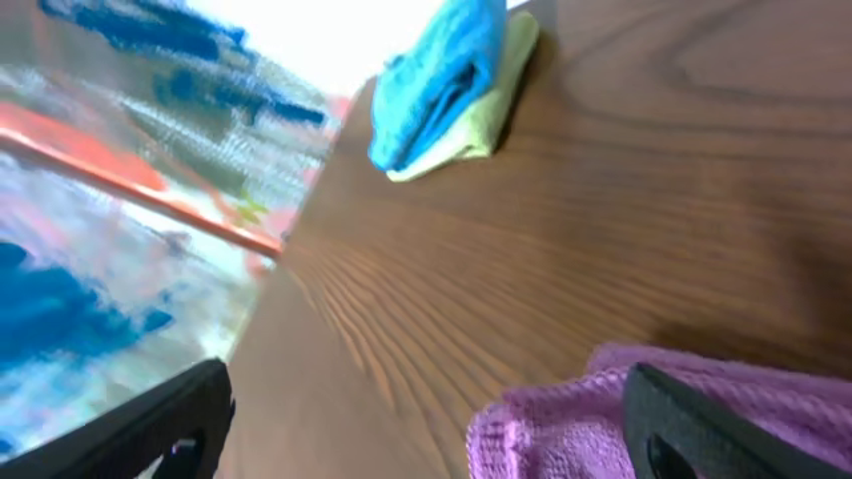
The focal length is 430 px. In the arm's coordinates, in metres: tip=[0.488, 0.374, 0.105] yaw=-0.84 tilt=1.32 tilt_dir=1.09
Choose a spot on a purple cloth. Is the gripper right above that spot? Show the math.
Purple cloth: at (546, 434)
Where the gripper would land: (609, 448)
Gap right in the picture ≈ -0.016 m
Gap up in the picture ≈ 0.006 m
Picture right, in the arm's axes = (cos(yaw), sin(yaw)) = (cos(-0.84), sin(-0.84)) = (0.667, -0.745)
Picture up, in the arm's axes = (-sin(yaw), cos(yaw)) = (0.745, 0.667)
Move = gap right × picture right + gap up × picture up = -0.016 × (0.667, -0.745) + 0.006 × (0.745, 0.667) = (-0.006, 0.016) m
Goal = tip + move = (0.488, 0.374) + (-0.006, 0.016) = (0.482, 0.390) m
Distance to move = √((-0.006)² + 0.016²) = 0.017 m
Lined up (within 0.02 m)? 0.017 < 0.02, so yes
